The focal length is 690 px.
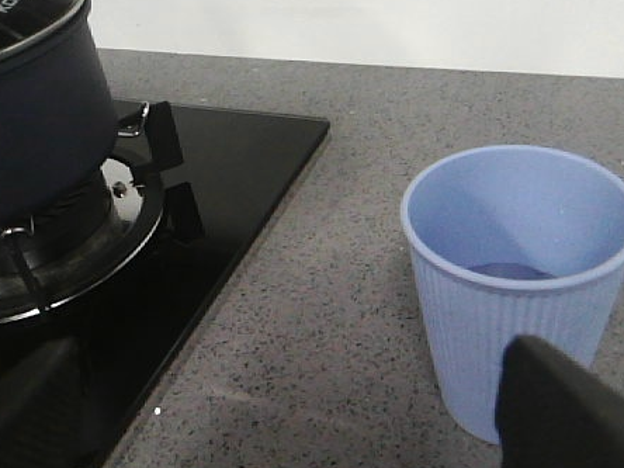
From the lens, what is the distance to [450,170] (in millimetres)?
283

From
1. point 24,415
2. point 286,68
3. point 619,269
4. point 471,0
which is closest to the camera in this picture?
point 24,415

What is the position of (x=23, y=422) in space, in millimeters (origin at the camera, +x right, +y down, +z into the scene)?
(-37, 24, 89)

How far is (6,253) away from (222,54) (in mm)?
331

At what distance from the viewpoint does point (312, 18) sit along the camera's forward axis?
1.910ft

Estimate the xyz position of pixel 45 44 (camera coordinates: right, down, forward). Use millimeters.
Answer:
(-127, -90, 323)

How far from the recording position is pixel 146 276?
15.72 inches

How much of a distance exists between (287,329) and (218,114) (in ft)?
0.757

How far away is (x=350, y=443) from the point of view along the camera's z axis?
0.308 m

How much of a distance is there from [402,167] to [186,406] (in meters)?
0.221

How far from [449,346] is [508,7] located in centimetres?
34.4

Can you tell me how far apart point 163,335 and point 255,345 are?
48 mm

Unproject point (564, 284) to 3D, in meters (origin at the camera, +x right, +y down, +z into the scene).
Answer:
(0.081, 0.016, 0.224)

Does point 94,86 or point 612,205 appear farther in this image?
point 94,86

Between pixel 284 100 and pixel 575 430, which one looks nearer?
pixel 575 430

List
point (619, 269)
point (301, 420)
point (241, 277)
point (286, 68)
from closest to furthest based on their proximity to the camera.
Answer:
point (619, 269)
point (301, 420)
point (241, 277)
point (286, 68)

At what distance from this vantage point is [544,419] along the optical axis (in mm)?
99

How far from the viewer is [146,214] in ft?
1.428

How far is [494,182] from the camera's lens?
29.0cm

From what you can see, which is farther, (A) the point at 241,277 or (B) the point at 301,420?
(A) the point at 241,277

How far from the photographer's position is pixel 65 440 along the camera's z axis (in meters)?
0.104

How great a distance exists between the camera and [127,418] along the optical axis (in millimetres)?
326

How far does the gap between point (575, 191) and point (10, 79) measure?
0.253 m
